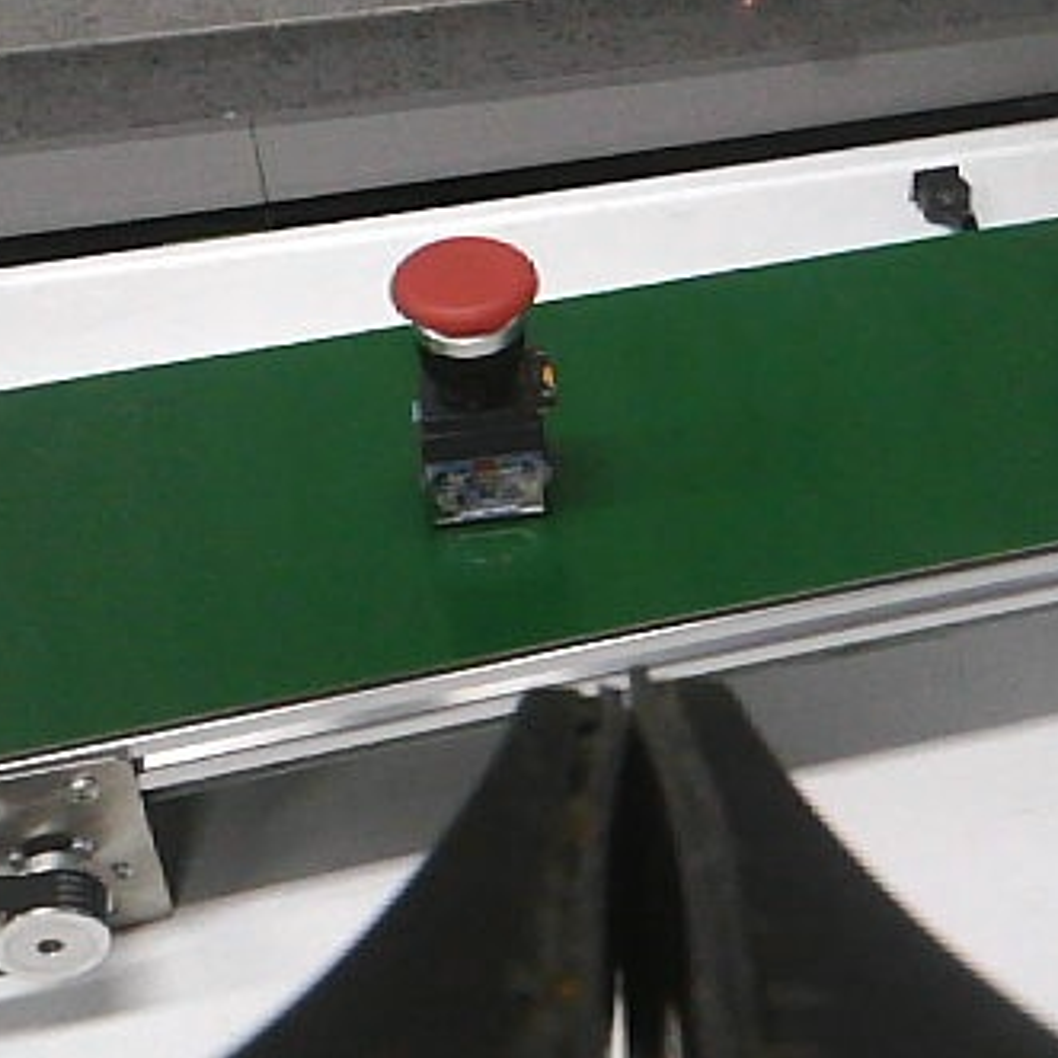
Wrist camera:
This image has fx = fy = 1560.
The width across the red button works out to 3.6 centimetres.
